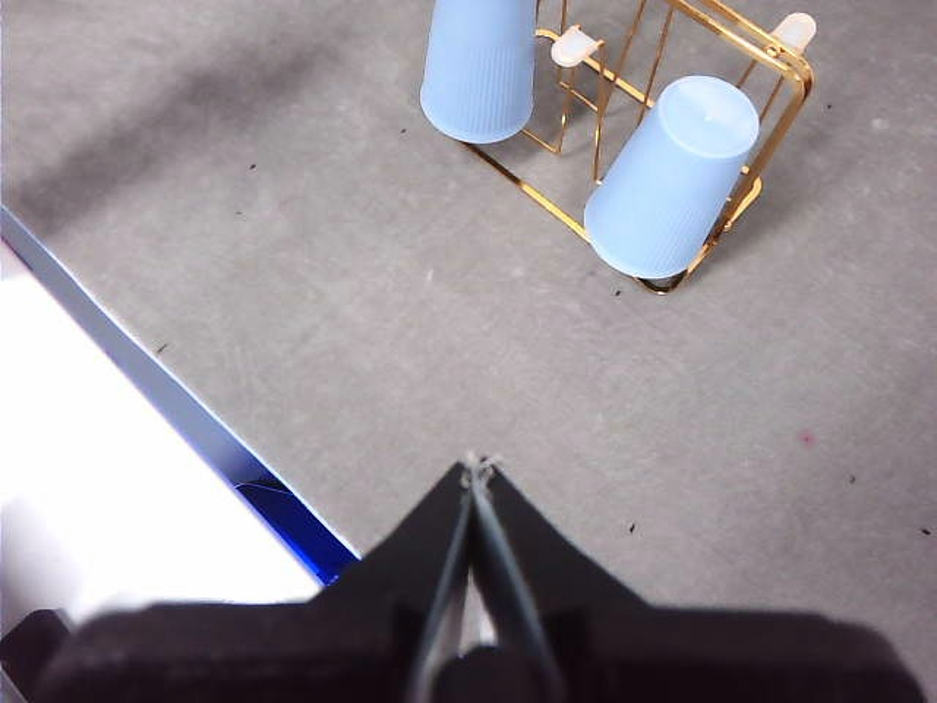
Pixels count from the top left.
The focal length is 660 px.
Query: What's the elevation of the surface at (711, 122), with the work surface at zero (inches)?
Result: 5.7 inches
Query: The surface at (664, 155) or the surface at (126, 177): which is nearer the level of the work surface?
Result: the surface at (126, 177)
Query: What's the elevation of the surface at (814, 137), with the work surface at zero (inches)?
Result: 0.0 inches
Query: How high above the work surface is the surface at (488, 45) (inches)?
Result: 5.0 inches
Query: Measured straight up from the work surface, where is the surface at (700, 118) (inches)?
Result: 5.7 inches
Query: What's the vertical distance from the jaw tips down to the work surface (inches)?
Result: 12.0 inches
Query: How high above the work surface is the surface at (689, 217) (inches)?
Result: 3.9 inches
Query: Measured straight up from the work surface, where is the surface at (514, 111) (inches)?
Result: 2.7 inches
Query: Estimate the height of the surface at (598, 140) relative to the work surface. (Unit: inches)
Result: 0.8 inches
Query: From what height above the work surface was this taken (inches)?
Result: 17.3 inches
